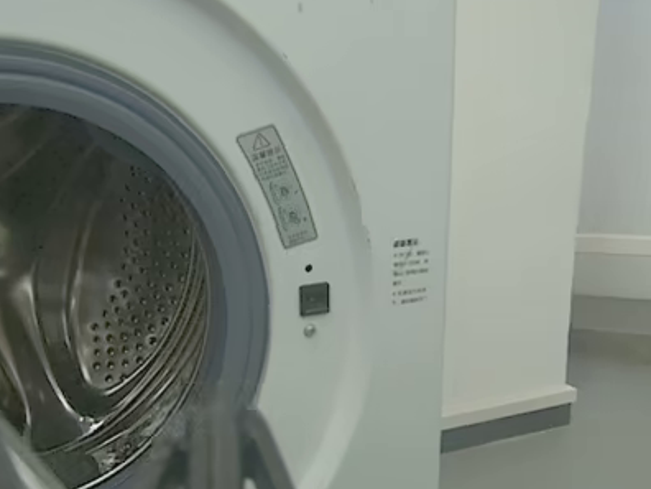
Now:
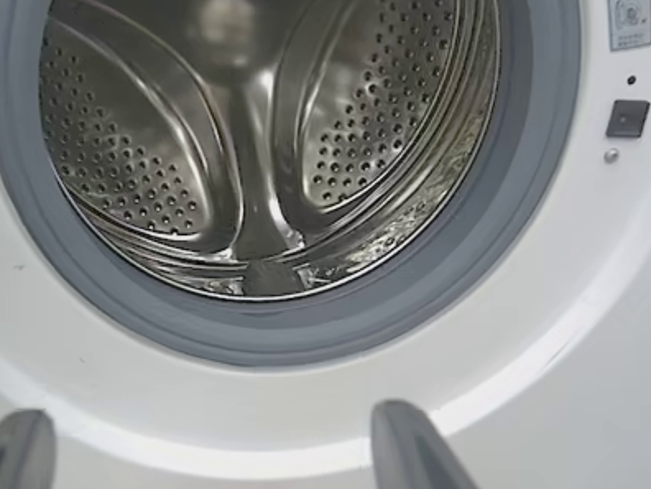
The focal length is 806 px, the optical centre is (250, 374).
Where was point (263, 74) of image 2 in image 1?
[23, 281]
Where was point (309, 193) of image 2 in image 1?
[91, 379]
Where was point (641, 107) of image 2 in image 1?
[323, 288]
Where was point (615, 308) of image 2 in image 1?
[347, 455]
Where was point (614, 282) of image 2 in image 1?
[340, 433]
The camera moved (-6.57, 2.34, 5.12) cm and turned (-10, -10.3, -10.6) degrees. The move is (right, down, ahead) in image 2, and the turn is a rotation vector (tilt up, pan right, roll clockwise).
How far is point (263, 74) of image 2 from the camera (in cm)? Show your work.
Match in image 1: (23, 281)
Lens distortion: small
Corrected for the turn = (23, 281) rotated by (10, 10.3, 10.6) degrees = (201, 112)
Shift in x = 201 − 263 = -62 px
Pixels from centre = 201 − 250 = -49 px
Depth = (focal length × move right − pixels from centre × move ahead) ÷ shift = (806 × (-6.57) − (-49) × 5.12) ÷ (-62) = (-5295.42 − (-250.88)) ÷ (-62) = -5044.54 ÷ (-62) = 81.4 cm
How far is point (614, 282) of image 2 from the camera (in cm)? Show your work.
Match in image 1: (340, 433)
Lens distortion: small
Corrected for the turn = (340, 433) rotated by (10, 10.3, 10.6) degrees = (491, 322)
Shift in x = 491 − 614 = -123 px
Pixels from centre = 491 − 250 = 241 px
Depth = (focal length × move right − pixels from centre × move ahead) ÷ shift = (806 × (-6.57) − 241 × 5.12) ÷ (-123) = (-5295.42 − 1233.92) ÷ (-123) = -6529.34 ÷ (-123) = 53.1 cm
